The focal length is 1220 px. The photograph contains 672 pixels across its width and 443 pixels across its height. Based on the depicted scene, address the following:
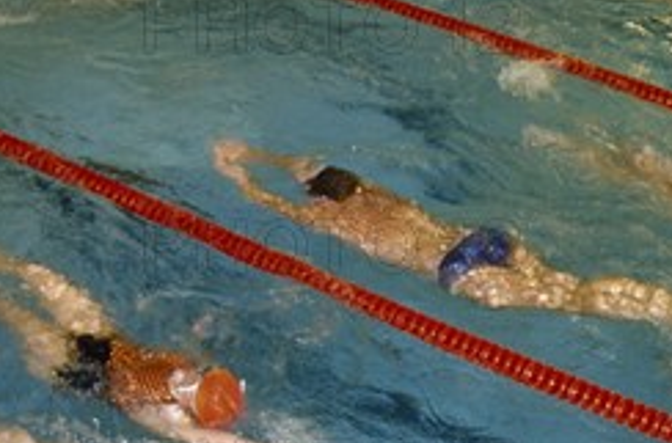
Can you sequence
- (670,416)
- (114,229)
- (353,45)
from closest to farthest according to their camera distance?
(670,416) < (114,229) < (353,45)

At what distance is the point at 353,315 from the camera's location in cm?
380

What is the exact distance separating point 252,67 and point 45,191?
1063mm

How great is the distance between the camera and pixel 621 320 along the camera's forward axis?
3.78 m

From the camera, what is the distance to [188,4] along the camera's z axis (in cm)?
529

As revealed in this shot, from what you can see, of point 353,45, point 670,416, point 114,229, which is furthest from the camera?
point 353,45

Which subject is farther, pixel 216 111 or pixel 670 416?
pixel 216 111

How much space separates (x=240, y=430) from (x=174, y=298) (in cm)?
59

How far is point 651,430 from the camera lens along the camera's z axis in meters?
3.44

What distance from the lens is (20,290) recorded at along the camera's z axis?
3.91 metres

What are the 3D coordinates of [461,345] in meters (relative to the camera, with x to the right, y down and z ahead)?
(0.37, 0.37, 3.68)

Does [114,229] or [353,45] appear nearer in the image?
[114,229]

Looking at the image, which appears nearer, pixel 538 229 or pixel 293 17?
pixel 538 229

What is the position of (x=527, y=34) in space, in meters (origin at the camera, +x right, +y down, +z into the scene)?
(0.81, -0.79, 5.09)

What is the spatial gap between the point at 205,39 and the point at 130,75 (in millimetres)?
380

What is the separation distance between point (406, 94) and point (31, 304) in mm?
1709

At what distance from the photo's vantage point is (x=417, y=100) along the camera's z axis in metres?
4.78

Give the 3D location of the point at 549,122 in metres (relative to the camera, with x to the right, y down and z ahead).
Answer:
(0.82, -0.38, 4.63)

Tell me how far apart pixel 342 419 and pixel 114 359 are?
2.17 ft

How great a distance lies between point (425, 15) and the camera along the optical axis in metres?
5.20

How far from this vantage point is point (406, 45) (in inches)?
200

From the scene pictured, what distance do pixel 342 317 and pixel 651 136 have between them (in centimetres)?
152

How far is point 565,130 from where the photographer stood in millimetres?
4588
